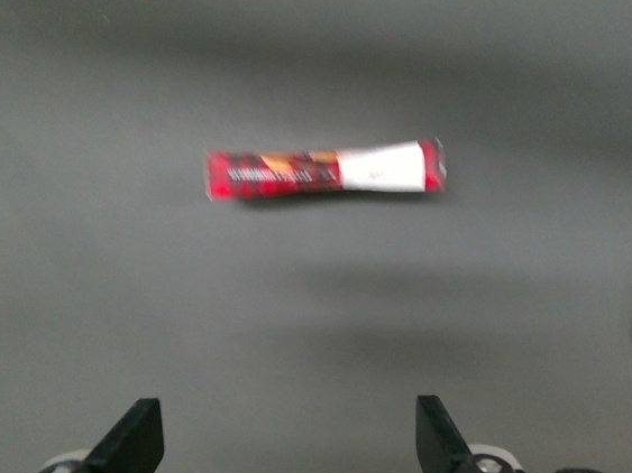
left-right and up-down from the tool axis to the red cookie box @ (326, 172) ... 21 mm right, then 93 mm up.
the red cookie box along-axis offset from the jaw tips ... 241 mm.
